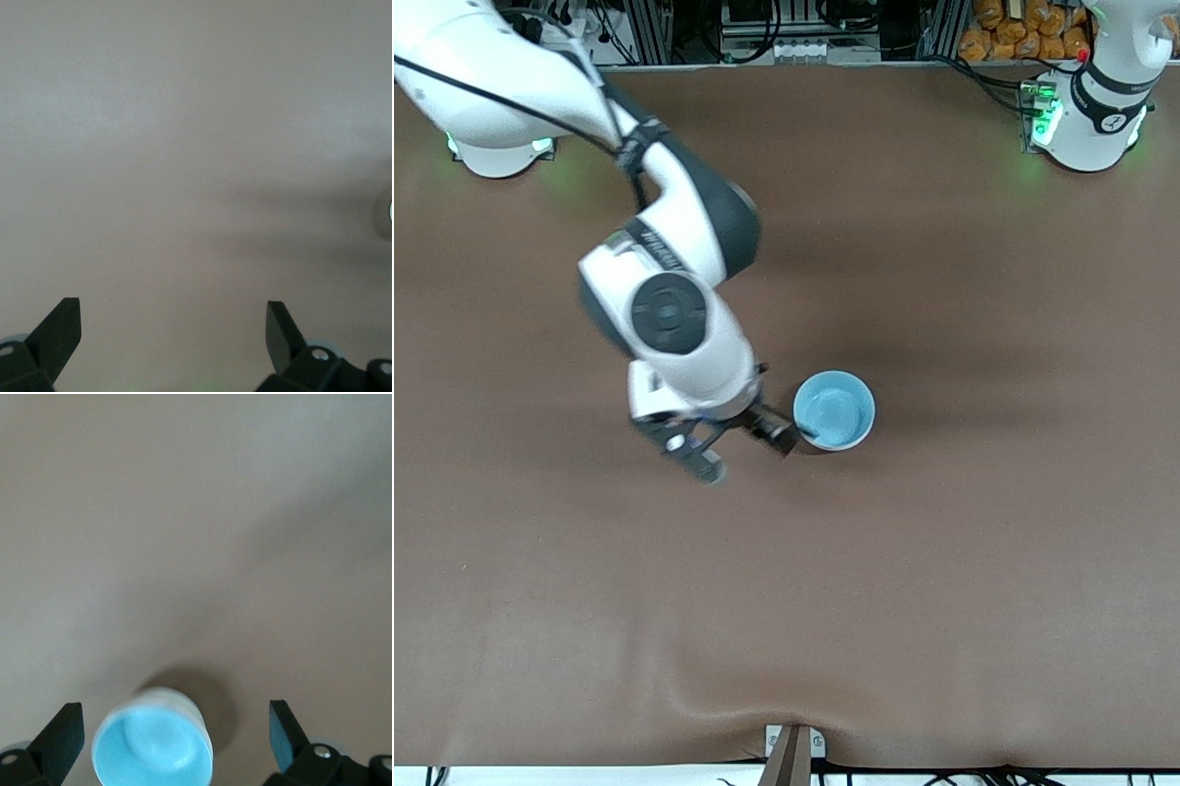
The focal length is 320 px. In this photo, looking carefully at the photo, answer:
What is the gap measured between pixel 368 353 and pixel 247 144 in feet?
1.63

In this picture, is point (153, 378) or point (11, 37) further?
point (153, 378)

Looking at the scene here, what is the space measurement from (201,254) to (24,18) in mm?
530

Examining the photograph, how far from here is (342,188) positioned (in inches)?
23.79

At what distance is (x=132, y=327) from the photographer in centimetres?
63.5

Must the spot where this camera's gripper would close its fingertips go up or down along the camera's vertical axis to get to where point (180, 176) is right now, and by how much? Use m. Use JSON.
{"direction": "up", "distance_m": 0.101}

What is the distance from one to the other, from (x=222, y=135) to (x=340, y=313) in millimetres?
428

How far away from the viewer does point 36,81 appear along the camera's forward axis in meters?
0.56

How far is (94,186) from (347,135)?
1.588 feet

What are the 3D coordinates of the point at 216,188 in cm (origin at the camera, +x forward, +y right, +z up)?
(60.1, 3.9, 1.3)

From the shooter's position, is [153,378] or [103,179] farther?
[153,378]

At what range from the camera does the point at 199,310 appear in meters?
0.63

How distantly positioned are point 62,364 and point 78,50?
0.56m

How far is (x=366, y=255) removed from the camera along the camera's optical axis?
0.62m

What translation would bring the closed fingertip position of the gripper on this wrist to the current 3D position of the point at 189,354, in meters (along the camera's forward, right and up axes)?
(0.479, -0.001, -0.260)

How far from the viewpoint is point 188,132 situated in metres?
0.58

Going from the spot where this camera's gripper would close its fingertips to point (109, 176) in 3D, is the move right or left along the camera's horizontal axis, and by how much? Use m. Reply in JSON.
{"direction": "left", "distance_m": 0.150}

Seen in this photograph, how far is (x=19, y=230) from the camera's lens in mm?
605

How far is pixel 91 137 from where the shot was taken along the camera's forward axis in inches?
22.93

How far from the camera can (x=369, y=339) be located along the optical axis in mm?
642

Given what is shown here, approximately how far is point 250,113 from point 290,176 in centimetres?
14.0

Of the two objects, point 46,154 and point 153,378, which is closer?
point 46,154

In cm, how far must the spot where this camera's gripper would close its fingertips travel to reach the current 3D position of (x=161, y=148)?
45.4

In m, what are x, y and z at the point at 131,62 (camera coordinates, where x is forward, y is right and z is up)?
(0.564, -0.116, 0.238)

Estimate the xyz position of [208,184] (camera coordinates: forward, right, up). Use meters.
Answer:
(0.599, 0.024, 0.022)
